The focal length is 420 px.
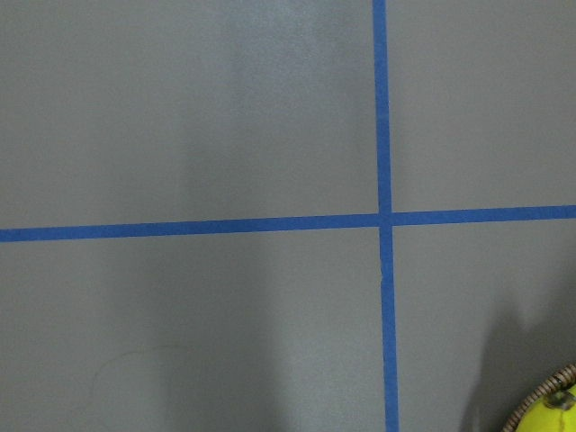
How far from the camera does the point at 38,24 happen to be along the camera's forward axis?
1.069ft

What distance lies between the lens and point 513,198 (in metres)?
0.316

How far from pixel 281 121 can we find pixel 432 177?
124 millimetres

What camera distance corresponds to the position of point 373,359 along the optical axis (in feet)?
1.039

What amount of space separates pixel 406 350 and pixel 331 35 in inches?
9.79

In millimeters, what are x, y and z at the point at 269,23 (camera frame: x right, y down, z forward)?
(-14, -148, 322)

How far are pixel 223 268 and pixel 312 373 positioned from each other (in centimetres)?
10.5

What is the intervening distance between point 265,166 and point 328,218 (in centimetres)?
6.3

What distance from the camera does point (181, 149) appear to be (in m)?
0.322

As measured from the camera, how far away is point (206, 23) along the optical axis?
32.3 centimetres

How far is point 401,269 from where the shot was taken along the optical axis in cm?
31.7

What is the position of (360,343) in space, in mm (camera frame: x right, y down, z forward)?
(55, 98, 317)

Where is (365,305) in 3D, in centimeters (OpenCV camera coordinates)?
(5.9, 7.0, 31.7)

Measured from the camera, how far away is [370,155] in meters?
0.319

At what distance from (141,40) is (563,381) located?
1.278ft

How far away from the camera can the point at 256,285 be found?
319mm

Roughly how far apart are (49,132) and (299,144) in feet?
0.640

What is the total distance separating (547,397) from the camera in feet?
0.818
